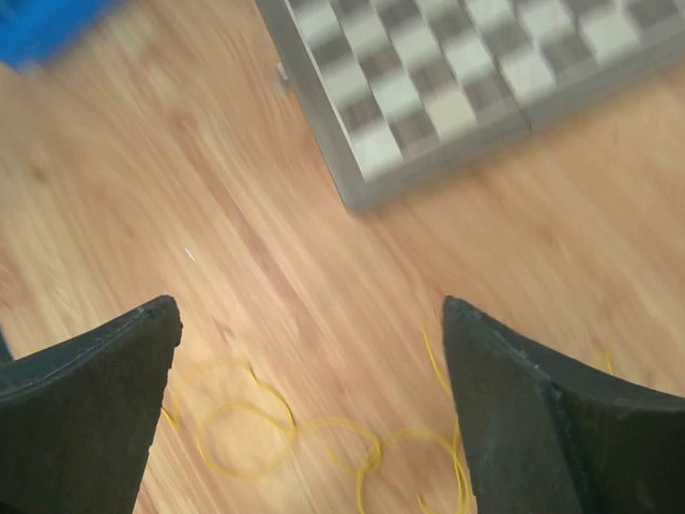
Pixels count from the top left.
- Is the checkerboard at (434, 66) still farther away than 100 mm along the line the tool tip is pointing?
A. Yes B. No
- A
- Is the checkerboard positioned to the left or right of the gripper in this frame?
A. right B. left
- A
